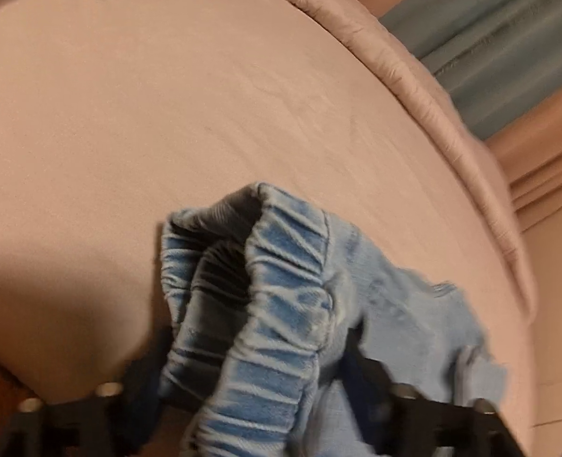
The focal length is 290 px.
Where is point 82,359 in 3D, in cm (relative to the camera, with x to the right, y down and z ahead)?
(-6.8, 4.3, 7.4)

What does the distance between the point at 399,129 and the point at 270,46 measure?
0.837 ft

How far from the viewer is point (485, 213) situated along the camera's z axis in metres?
0.645

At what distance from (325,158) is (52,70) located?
7.88 inches

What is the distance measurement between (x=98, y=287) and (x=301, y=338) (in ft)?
0.241

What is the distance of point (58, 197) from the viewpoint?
0.090 meters

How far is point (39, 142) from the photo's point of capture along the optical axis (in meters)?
0.092

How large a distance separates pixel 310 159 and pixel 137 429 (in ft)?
0.623

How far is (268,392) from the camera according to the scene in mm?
71

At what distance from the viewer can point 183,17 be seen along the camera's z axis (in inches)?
8.32

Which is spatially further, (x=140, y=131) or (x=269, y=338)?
(x=140, y=131)

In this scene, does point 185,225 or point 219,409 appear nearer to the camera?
point 219,409

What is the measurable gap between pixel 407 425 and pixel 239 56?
271 mm

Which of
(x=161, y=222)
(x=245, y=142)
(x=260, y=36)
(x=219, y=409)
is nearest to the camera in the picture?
(x=219, y=409)

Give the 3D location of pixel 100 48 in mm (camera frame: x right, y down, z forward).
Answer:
(-113, -123, 135)

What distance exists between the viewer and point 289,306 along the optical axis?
0.270 ft

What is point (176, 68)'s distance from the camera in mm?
166

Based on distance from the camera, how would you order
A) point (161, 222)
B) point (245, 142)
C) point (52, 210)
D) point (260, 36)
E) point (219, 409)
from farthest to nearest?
point (260, 36), point (245, 142), point (161, 222), point (52, 210), point (219, 409)

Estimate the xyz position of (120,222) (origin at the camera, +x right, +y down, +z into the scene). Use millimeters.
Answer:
(-64, -4, 103)

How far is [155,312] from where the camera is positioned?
0.098m

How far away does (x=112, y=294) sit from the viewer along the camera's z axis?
0.090 metres

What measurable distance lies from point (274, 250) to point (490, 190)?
31.25 inches

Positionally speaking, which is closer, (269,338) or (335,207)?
(269,338)
